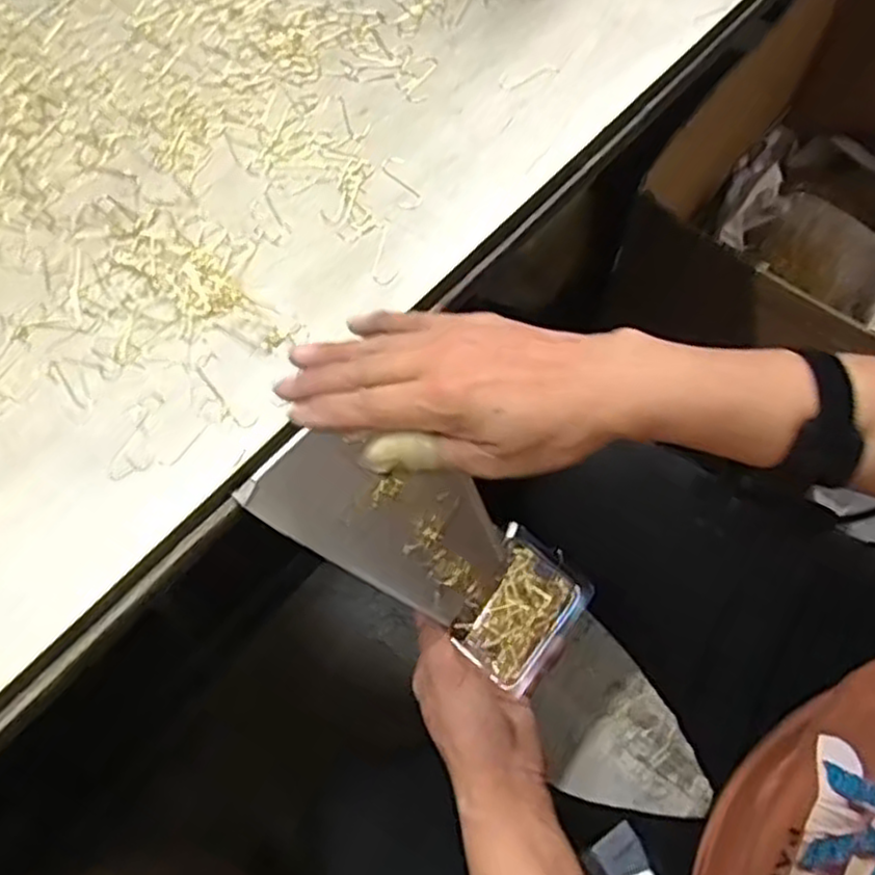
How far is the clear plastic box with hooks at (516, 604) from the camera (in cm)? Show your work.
Opposite edges: (555, 555), (484, 673)
Physical span ≈ 8.9 cm
Span in the image = √((555 - 484)² + (673 - 555)²) = 138 px
Focal length ≈ 750 px
Distance = focal length · physical span / span in the image = 750 · 8.9 / 138 = 48.4 cm
